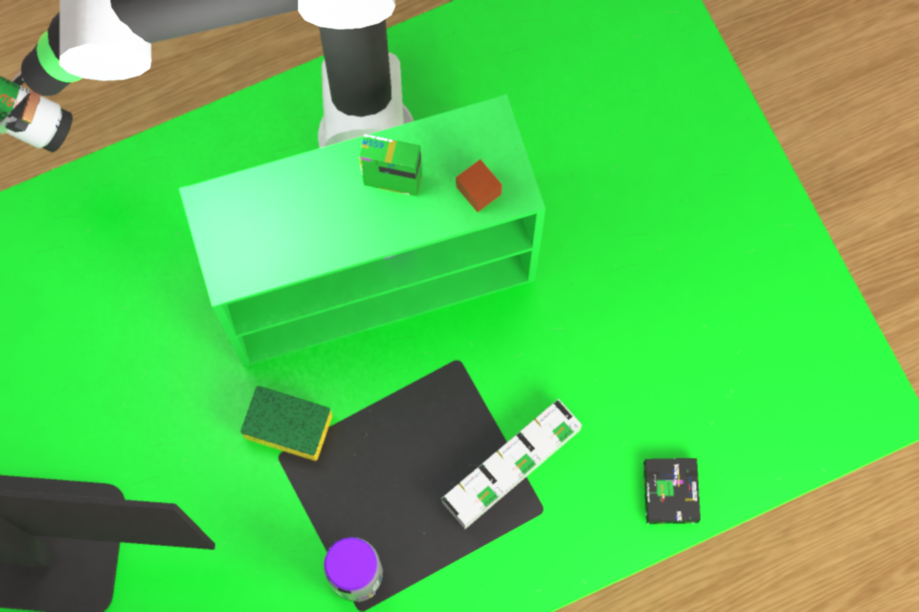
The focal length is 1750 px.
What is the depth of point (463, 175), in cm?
204.1
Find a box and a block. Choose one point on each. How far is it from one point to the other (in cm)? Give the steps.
Box: pixel (391, 164), depth ~ 198.3 cm
Block: pixel (479, 185), depth ~ 203.7 cm
Offset in the image plane ~ 10.2 cm
Depth offset = 203.7 - 198.3 = 5.4 cm
Total distance = sqrt(offset in the image plane**2 + depth offset**2) = sqrt(10.2**2 + 5.4**2) = 11.5 cm
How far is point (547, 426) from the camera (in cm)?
226.6
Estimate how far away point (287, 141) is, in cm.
241.4
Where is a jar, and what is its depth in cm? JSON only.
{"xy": [44, 120], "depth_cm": 220.1}
